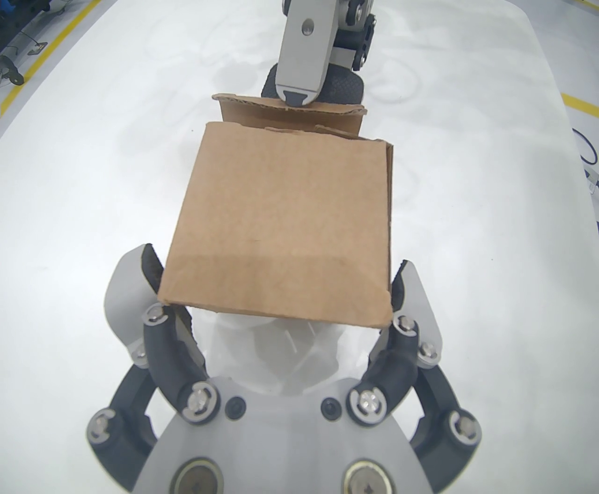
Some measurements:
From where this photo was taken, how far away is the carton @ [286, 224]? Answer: 84 mm
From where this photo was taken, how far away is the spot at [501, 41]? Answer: 256 mm
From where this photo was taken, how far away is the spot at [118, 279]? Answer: 86 mm
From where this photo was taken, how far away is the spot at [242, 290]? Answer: 76 mm
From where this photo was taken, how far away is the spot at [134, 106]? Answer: 208 mm
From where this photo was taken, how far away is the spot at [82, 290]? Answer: 156 mm
